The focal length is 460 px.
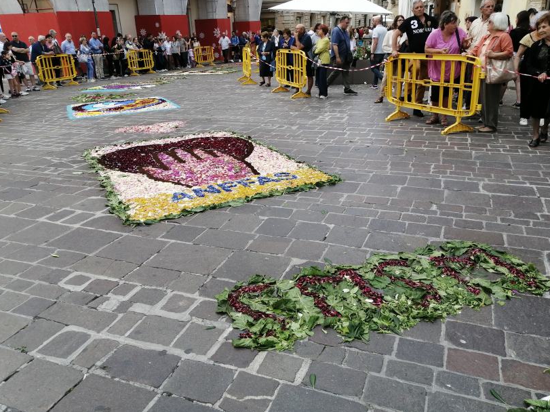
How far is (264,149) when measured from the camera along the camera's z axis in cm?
734

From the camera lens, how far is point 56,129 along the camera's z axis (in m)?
9.86

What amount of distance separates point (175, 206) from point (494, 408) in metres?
3.70

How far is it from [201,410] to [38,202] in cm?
402

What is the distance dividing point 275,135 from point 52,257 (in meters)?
5.01

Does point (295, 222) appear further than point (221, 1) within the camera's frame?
No

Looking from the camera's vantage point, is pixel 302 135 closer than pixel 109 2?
Yes

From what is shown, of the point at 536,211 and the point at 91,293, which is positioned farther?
the point at 536,211

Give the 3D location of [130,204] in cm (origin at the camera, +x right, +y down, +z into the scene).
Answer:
(-163, -1, 522)

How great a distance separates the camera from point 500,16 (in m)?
7.13

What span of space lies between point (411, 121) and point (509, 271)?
5950 millimetres

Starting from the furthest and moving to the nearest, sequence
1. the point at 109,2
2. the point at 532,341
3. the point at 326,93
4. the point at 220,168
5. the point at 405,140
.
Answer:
1. the point at 109,2
2. the point at 326,93
3. the point at 405,140
4. the point at 220,168
5. the point at 532,341

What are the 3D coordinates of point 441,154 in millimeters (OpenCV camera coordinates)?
(2427, -745, 6720)

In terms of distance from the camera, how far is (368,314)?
3128mm

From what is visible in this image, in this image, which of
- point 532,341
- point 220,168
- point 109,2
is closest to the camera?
point 532,341

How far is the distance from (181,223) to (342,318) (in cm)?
224

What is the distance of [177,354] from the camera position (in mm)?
2856

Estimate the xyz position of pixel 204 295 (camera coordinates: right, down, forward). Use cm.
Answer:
(-53, 66, 345)

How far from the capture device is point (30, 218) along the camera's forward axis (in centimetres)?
500

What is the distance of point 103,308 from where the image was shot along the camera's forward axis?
131 inches

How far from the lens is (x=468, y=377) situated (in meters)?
2.59

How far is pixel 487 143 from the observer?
7169 millimetres

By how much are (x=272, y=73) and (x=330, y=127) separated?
7384 mm
